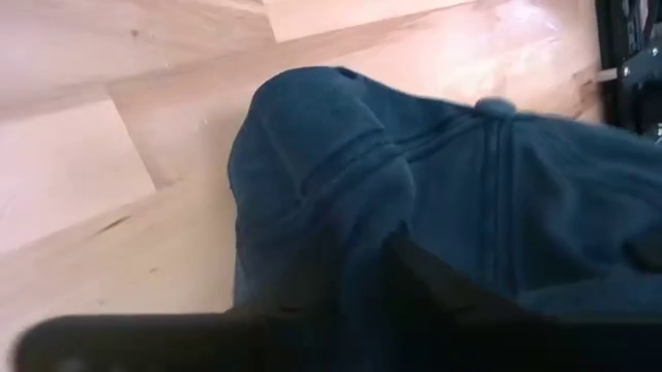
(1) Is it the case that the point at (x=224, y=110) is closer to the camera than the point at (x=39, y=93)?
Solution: No
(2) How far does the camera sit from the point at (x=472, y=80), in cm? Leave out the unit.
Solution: 25.9
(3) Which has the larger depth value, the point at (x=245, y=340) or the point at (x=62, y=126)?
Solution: point at (x=62, y=126)
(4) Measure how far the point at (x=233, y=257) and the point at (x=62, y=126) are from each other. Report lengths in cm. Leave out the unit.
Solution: 8.7
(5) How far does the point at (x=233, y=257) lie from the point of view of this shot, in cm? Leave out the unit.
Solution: 16.2
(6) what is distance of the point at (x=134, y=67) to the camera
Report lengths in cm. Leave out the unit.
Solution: 13.5
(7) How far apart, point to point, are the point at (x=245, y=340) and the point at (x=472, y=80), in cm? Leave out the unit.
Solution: 27.2
